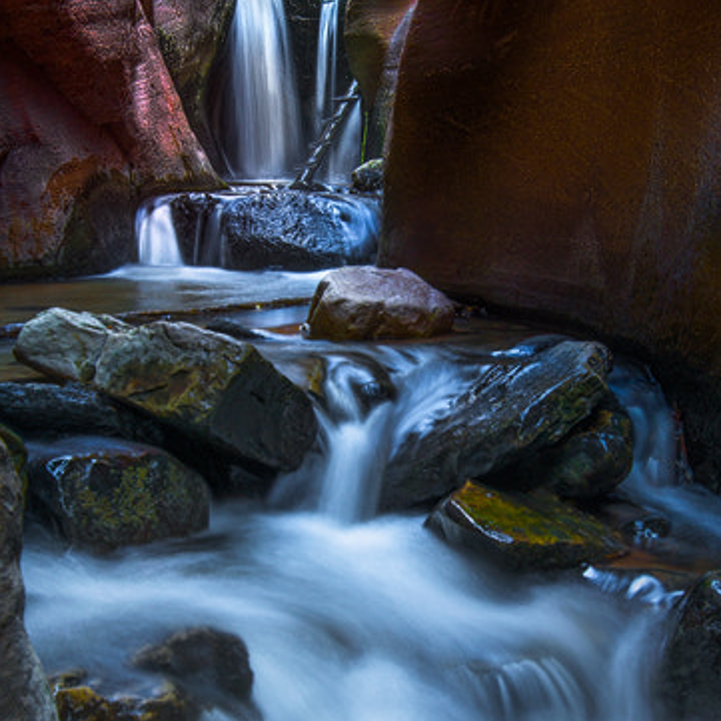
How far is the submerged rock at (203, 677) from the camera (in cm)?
254.9
